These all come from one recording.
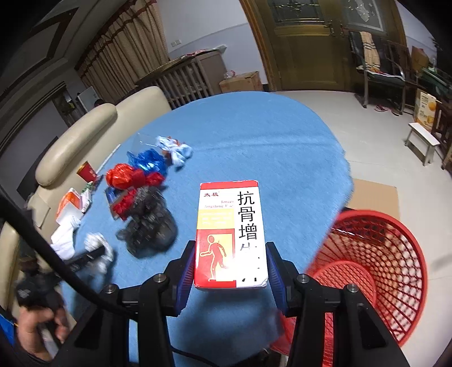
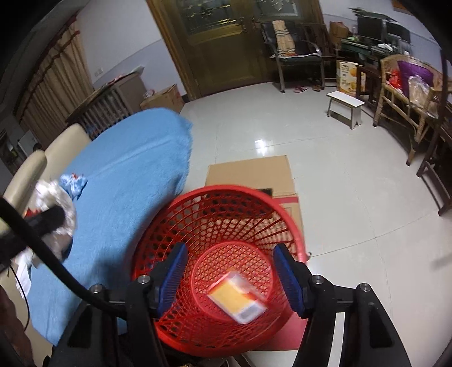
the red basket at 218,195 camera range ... 278 mm
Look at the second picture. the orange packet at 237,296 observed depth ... 239 mm
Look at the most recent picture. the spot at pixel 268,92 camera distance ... 1830 mm
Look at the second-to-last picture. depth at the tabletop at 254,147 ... 312 mm
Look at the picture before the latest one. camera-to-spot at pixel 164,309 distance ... 62 mm
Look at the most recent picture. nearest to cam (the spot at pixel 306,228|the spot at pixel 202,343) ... the spot at pixel 202,343
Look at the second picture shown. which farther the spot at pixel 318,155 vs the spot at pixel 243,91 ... the spot at pixel 243,91
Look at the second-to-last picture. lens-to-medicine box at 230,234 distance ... 122 mm
